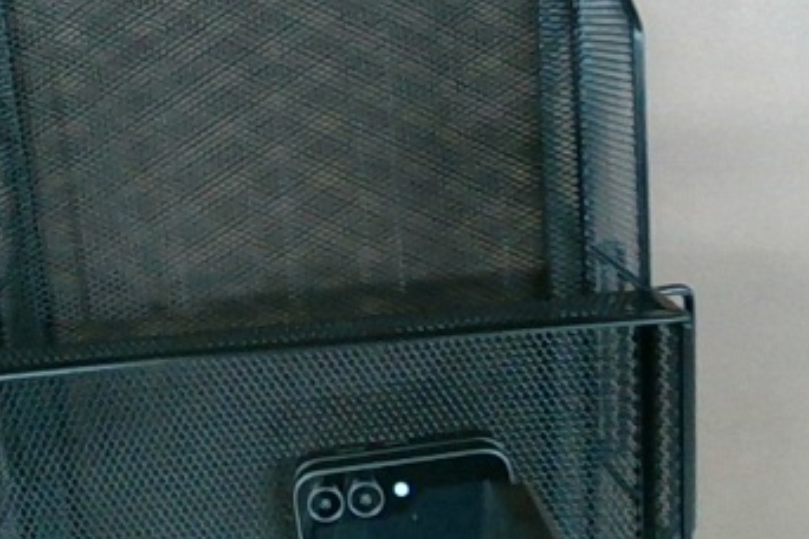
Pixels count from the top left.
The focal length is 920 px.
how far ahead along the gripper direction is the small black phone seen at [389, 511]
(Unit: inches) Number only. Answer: 4.9
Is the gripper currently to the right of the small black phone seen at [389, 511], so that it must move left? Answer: no
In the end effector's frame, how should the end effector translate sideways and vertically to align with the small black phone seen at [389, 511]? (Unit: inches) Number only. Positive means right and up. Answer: 1.8, -2.6
